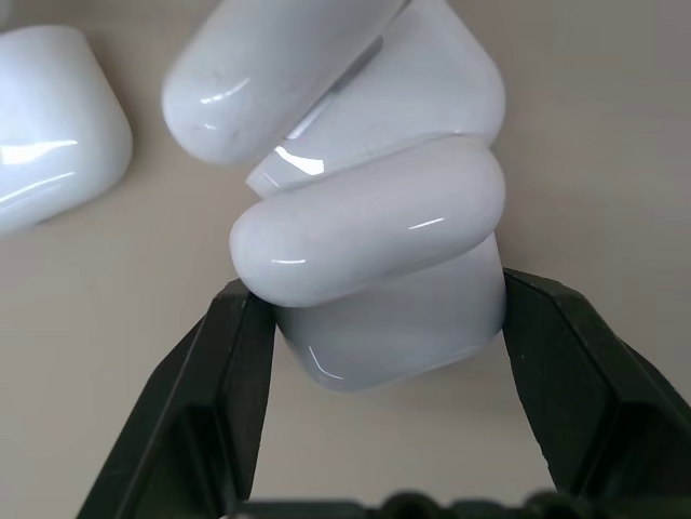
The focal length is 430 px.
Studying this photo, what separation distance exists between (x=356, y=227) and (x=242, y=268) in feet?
0.069

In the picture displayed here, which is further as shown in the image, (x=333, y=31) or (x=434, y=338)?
(x=434, y=338)

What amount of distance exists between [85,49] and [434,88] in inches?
3.10

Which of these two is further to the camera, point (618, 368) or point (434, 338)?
point (434, 338)

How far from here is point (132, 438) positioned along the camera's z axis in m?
0.059

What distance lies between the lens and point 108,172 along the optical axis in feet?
0.308

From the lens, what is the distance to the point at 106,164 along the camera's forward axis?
0.093 m

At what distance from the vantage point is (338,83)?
0.074 meters

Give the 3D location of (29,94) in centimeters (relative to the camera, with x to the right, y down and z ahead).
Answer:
(-6.5, -3.4, 8.6)

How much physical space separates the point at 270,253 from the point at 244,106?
0.023 metres

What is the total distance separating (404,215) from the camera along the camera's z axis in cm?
6.7

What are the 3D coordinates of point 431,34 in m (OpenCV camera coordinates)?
(0.015, -0.040, 0.074)

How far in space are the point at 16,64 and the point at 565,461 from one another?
0.419ft

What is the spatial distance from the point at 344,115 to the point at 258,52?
1.8cm

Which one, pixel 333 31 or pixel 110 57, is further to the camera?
pixel 110 57

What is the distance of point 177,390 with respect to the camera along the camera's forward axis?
6.3cm

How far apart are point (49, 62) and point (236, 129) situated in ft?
0.176

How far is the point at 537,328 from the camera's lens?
0.079 meters

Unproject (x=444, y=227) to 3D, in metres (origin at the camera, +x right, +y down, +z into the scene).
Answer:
(0.016, -0.006, 0.068)

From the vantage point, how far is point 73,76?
0.295ft

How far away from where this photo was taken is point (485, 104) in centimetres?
7.5
